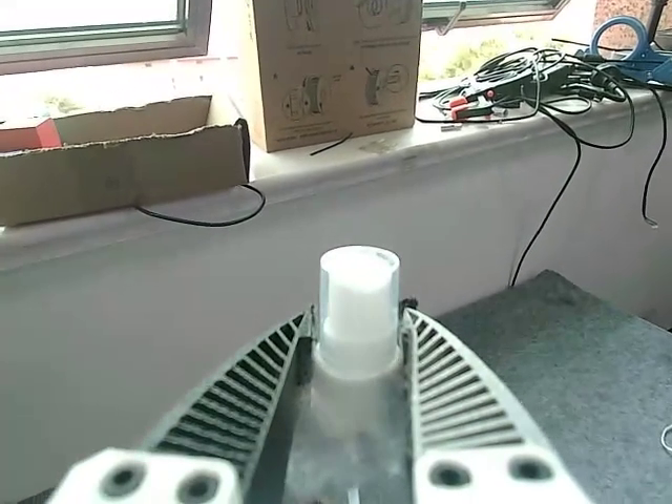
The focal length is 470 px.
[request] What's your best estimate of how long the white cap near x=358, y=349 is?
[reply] Around 35 millimetres
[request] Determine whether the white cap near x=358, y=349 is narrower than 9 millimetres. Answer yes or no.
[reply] No
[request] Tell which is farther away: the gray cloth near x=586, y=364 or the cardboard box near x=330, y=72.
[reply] The gray cloth
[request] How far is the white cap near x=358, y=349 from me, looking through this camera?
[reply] Around 120 millimetres
